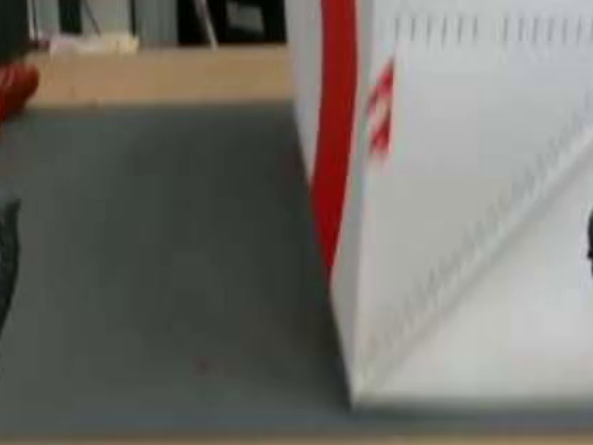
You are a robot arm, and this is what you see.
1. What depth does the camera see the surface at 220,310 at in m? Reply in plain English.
It's roughly 0.290m from the lens.
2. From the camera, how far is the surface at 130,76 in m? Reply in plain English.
Estimated at 0.719m.
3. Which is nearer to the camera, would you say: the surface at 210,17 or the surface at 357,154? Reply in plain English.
I'd say the surface at 357,154.
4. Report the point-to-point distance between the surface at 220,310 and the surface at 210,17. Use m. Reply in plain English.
approx 2.547m
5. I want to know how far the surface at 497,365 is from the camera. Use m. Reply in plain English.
Around 0.233m.
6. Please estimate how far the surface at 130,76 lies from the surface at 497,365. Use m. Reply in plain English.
I'd say 0.565m.
